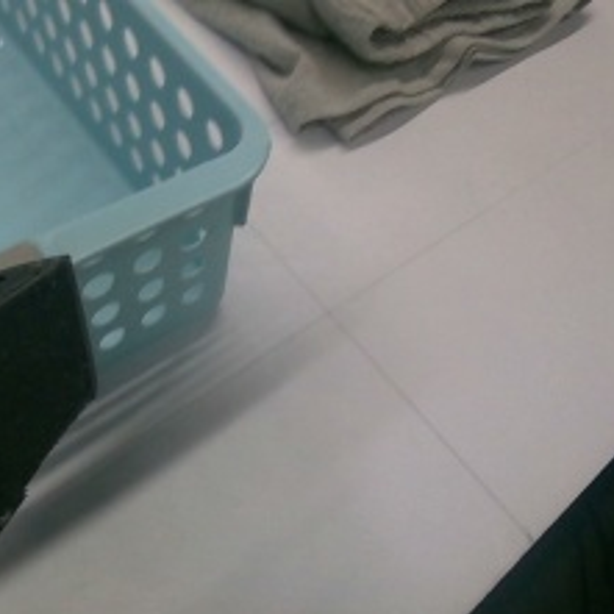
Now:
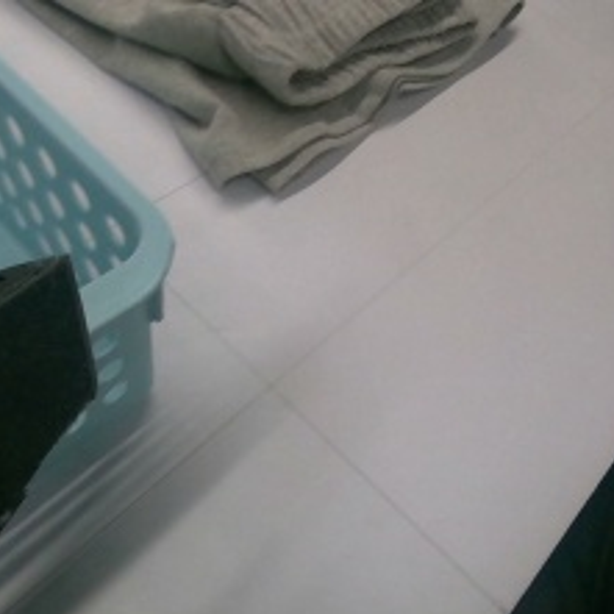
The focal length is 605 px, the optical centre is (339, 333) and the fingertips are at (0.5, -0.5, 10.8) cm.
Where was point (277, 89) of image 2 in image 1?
[358, 44]
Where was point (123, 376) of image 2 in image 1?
[201, 278]
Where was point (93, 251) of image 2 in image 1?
[186, 158]
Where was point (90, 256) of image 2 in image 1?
[181, 164]
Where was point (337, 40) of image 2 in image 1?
[417, 4]
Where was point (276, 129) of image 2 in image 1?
[352, 82]
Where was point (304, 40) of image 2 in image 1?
[386, 1]
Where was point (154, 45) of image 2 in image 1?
out of view
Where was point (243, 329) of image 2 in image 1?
[306, 259]
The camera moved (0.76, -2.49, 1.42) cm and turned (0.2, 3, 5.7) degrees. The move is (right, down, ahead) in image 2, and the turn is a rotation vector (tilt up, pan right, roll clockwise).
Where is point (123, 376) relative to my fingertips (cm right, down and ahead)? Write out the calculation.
In image 1: (201, 278)
Lens distortion: small
Corrected for the turn = (201, 278) rotated by (-0.2, -3, -5.7) degrees = (163, 295)
Parallax in y = 295 - 376 = -81 px
Pixels from centre = 295 - 333 = -38 px
Depth = (focal length * move down - pixels from centre * move ahead) / parallax = (605 * (-2.49) - (-38) * 1.42) / (-81) = (-1506.45 - (-53.96)) / (-81) = -1452.49 / (-81) = 17.9 cm
Right of the camera = (x - centre x) * depth / focal length = (123 - 339) * 17.9 / 605 = -6.4 cm
Down from the camera = (y - centre y) * depth / focal length = (376 - 333) * 17.9 / 605 = 1.3 cm
From the fingertips = (right, down, depth) - fingertips = (-6.4, 1.3, 17.9) - (0.5, -0.5, 10.8) = (-6.9, 1.8, 7.1) cm
Between the fingers? no
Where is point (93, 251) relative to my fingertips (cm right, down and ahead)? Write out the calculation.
In image 1: (186, 158)
Lens distortion: small
Corrected for the turn = (186, 158) rotated by (-0.2, -3, -5.7) degrees = (135, 175)
Parallax in y = 175 - 251 = -76 px
Pixels from centre = 175 - 333 = -158 px
Depth = (focal length * move down - pixels from centre * move ahead) / parallax = (605 * (-2.49) - (-158) * 1.42) / (-76) = (-1506.45 - (-224.36)) / (-76) = -1282.09 / (-76) = 16.9 cm
Right of the camera = (x - centre x) * depth / focal length = (93 - 339) * 16.9 / 605 = -6.9 cm
Down from the camera = (y - centre y) * depth / focal length = (251 - 333) * 16.9 / 605 = -2.3 cm
From the fingertips = (right, down, depth) - fingertips = (-6.9, -2.3, 16.9) - (0.5, -0.5, 10.8) = (-7.4, -1.8, 6.1) cm
Between the fingers? no
